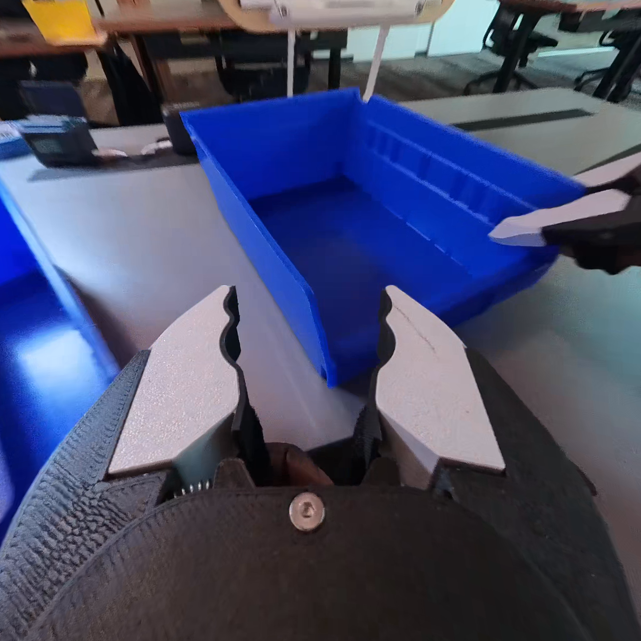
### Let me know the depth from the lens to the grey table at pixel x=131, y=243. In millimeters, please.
309

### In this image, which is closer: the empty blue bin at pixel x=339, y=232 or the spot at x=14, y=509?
spot at x=14, y=509

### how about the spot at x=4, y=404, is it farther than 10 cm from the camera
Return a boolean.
true

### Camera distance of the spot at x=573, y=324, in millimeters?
257

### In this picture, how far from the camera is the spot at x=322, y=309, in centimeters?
25.5

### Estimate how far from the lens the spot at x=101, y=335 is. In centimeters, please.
23.5

